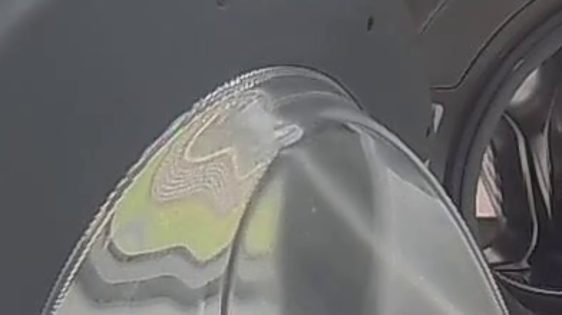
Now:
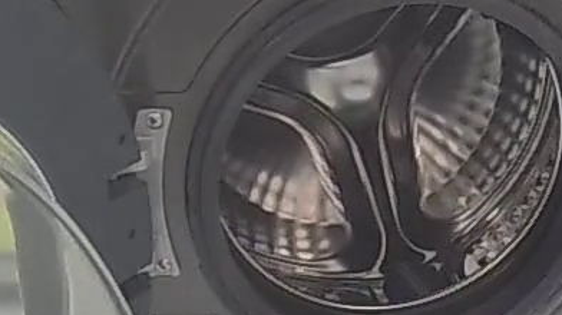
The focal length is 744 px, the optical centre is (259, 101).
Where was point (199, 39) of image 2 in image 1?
[477, 38]
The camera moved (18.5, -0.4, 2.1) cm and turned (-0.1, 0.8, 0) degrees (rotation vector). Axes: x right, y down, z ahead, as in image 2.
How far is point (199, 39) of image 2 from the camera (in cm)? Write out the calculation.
In image 1: (477, 38)
Lens distortion: small
Without the rotation = (477, 38) rotated by (0.1, -0.8, 0) degrees = (466, 37)
Shift in x = 466 - 199 = 267 px
Pixels from centre = 466 - 259 = 207 px
Depth = (focal length × move right - pixels from centre × move ahead) / shift = (744 × 18.5 - 207 × 2.1) / 267 = (13764 - 434.7) / 267 = 13329.3 / 267 = 49.9 cm
